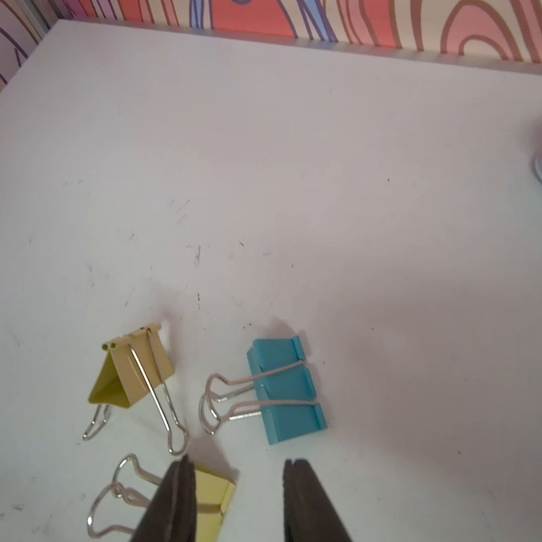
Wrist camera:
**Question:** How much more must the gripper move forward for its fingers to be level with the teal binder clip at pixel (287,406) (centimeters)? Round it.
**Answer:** Around 8 cm

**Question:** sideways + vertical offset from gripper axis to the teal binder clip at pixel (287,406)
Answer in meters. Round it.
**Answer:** 0.02 m right and 0.05 m down

